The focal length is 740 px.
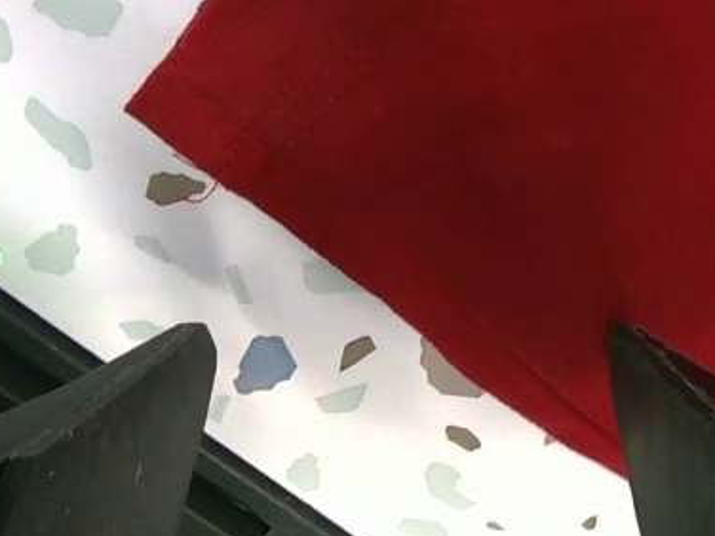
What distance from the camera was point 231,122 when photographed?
0.452 ft

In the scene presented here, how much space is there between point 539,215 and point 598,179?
0.013 m

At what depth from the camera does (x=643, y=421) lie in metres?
0.121

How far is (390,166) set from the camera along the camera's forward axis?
13.7 centimetres

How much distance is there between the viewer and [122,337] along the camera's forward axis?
0.590 ft

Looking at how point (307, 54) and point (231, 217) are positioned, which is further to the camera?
point (231, 217)

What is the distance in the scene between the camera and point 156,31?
133 millimetres

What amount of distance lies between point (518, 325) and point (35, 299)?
109mm

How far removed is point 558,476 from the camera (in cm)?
18.4

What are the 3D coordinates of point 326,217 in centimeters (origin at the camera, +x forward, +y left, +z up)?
(14.6, 0.6, 1.0)

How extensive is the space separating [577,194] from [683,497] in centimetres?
5.6

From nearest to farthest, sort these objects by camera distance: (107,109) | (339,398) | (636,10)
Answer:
(636,10) → (107,109) → (339,398)

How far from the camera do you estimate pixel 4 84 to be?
0.145 metres

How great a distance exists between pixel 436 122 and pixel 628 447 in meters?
0.069

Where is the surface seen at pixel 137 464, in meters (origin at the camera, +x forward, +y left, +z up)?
(0.119, 0.033, -0.030)

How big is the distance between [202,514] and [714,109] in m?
0.162

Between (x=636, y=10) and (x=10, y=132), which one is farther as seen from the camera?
(x=10, y=132)

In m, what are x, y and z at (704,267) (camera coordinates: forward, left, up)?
(0.138, -0.068, 0.000)

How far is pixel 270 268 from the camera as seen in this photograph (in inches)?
6.31

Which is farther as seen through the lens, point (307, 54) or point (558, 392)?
point (558, 392)

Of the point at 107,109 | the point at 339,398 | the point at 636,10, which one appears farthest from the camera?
the point at 339,398

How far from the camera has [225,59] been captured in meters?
0.131

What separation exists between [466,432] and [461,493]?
0.91 inches
